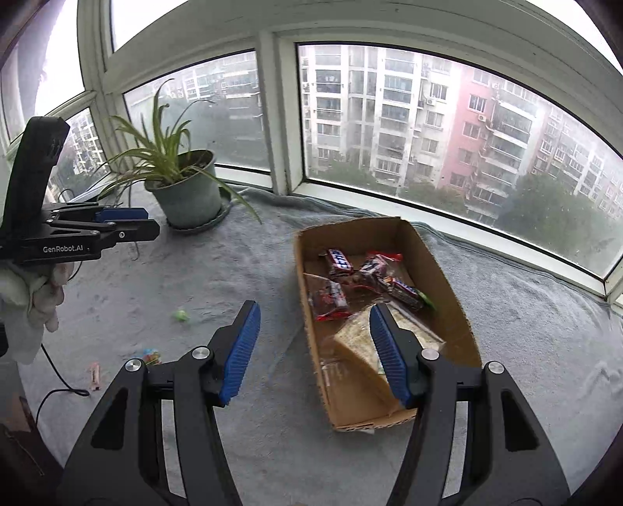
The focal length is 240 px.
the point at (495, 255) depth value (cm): 35.1
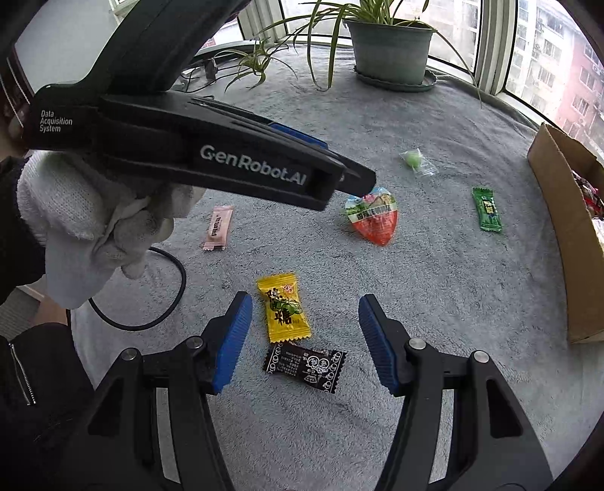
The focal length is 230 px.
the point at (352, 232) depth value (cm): 18.1
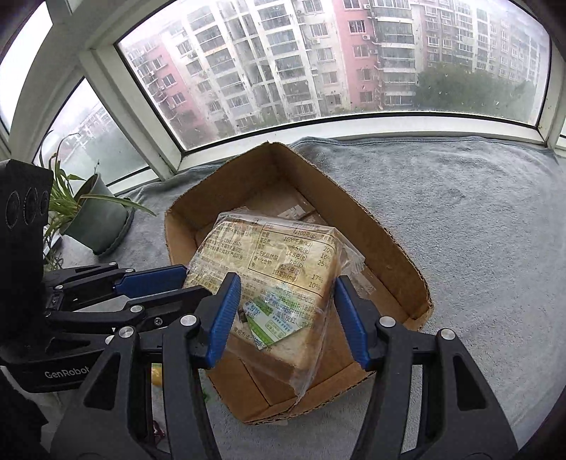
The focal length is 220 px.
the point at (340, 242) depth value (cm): 12.8
